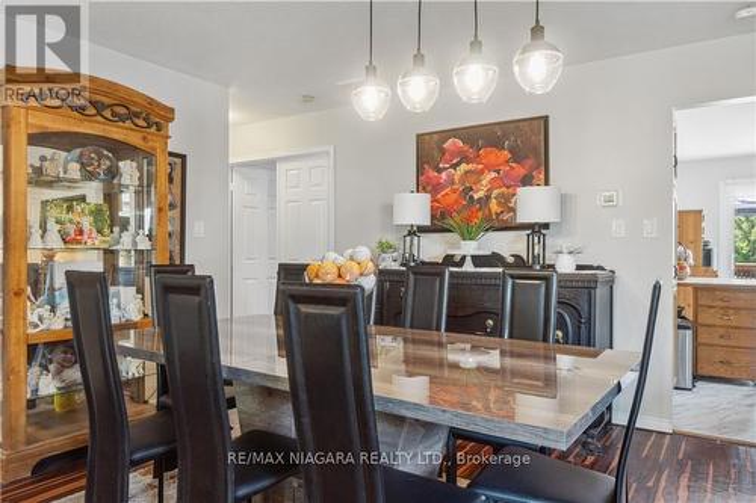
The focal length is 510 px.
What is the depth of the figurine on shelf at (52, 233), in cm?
278.9
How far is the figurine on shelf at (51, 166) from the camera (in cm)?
280.7
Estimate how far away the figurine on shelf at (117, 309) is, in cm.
311.1
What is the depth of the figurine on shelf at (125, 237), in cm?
318.6
